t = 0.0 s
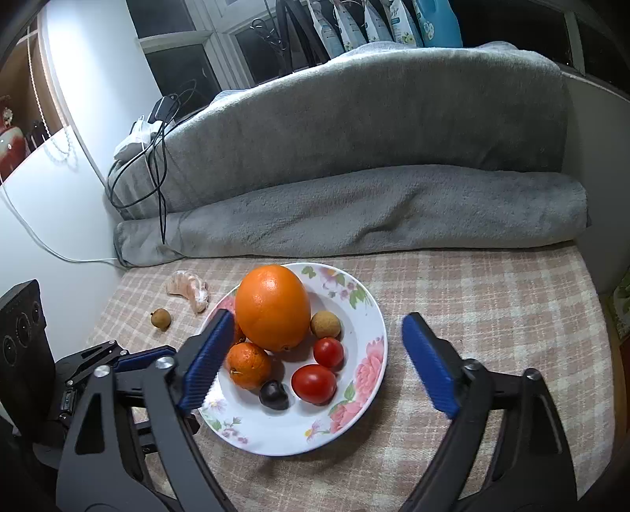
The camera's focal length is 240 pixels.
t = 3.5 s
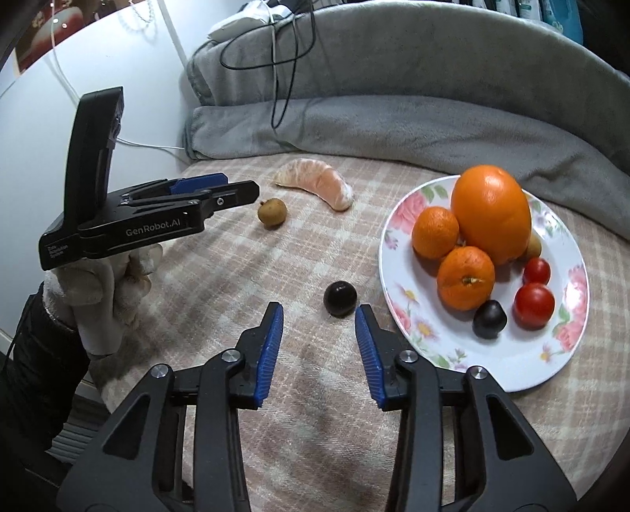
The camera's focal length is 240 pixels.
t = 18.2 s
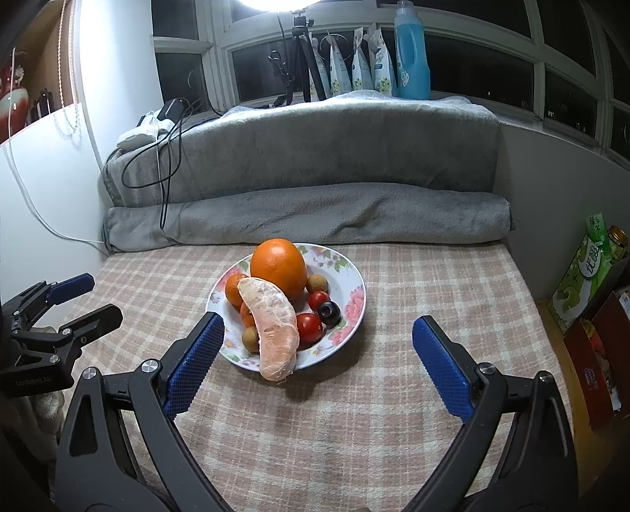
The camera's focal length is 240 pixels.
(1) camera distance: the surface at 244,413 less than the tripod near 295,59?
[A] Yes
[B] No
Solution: [A]
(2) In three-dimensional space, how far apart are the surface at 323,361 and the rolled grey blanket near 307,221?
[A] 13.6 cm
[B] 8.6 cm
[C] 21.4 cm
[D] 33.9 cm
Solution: [C]
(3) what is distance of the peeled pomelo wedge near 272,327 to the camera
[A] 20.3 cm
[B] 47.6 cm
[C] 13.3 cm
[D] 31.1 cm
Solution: [A]
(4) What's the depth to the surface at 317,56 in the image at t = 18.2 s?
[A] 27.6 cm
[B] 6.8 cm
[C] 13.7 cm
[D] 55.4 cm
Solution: [D]
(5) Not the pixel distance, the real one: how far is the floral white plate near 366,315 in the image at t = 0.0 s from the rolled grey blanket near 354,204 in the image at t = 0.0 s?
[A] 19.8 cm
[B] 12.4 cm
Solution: [B]
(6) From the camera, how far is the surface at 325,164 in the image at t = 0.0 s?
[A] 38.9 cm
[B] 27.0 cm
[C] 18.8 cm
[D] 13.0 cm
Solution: [B]
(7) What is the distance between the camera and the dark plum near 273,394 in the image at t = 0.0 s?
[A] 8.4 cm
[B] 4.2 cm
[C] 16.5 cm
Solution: [C]
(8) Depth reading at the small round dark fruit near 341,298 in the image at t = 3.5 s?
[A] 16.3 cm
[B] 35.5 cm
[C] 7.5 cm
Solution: [A]
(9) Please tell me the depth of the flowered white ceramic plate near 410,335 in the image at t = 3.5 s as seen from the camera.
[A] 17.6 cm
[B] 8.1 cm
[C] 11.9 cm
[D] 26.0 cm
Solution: [C]
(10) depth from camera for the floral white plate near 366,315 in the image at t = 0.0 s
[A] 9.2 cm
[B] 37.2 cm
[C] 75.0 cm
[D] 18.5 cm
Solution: [D]
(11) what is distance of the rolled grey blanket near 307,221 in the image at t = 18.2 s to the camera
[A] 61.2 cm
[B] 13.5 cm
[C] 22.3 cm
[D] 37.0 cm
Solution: [D]
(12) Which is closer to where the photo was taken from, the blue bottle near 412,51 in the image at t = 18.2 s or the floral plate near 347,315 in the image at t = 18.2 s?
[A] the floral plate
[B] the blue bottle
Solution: [A]
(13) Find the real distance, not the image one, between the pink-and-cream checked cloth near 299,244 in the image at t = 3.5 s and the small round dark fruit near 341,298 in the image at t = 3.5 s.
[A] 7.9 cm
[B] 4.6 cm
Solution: [A]
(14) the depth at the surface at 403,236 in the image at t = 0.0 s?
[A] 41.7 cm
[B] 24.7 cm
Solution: [B]
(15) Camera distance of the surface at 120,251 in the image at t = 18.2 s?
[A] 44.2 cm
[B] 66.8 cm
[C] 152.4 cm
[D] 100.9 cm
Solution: [A]
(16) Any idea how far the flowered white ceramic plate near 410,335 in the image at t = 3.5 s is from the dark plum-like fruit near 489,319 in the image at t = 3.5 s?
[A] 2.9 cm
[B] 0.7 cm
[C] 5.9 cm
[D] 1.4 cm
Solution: [C]
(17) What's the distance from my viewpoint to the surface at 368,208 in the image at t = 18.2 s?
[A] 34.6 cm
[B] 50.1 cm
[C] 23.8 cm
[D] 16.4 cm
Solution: [A]
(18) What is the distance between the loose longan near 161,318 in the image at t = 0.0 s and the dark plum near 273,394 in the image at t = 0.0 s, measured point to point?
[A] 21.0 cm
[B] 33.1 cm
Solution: [A]
